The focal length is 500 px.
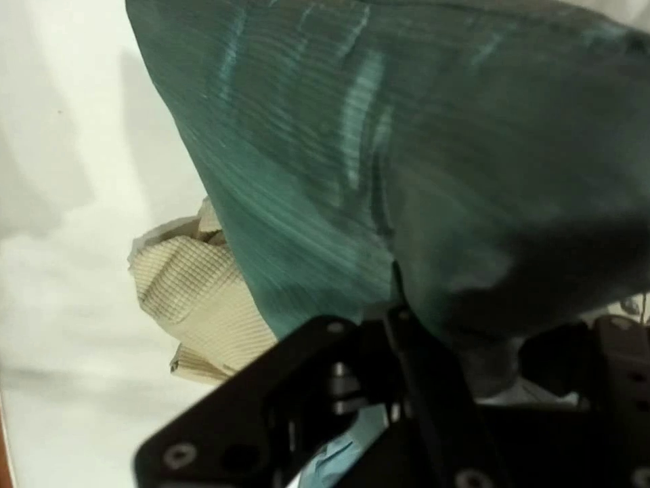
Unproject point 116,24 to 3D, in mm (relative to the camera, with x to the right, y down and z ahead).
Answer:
(-217, -229, 529)

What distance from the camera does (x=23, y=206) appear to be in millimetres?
580

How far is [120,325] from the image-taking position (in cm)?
66.4

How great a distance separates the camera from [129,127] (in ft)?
1.868

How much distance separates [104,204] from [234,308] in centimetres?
19.5

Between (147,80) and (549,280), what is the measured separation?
1.783 feet

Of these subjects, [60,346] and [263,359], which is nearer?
[263,359]

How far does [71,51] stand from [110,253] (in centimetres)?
23.0

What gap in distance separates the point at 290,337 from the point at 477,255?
4.7 centimetres

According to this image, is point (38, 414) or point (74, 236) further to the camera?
point (38, 414)

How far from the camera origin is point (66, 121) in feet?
1.814

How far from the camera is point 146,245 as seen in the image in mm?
623

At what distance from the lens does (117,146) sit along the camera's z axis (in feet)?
1.883

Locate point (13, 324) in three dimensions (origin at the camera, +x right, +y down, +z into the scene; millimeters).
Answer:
(-386, 100, 634)

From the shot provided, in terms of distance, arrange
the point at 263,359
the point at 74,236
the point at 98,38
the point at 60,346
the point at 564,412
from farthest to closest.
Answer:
the point at 60,346
the point at 74,236
the point at 98,38
the point at 263,359
the point at 564,412

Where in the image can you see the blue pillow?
(290, 197)

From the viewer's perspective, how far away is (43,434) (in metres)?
0.704

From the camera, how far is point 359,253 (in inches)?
5.81
